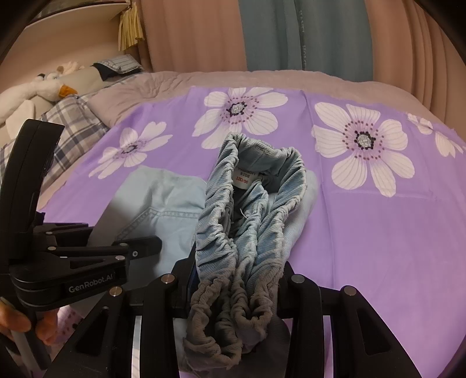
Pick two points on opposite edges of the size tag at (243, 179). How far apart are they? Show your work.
Physical size: about 1.3 cm
Endpoints: (241, 188), (246, 170)
Size in the image = sqrt((246 - 241)^2 + (188 - 170)^2) = 19 px
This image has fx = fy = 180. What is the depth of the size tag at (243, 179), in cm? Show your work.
Depth = focal length * physical size / size in the image = 180 * 1.3 / 19 = 12.3 cm
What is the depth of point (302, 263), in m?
0.148
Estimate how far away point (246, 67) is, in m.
0.971
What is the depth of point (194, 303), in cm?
7.4
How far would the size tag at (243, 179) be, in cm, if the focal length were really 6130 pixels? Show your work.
Depth = focal length * physical size / size in the image = 6130 * 1.3 / 19 = 419.4 cm
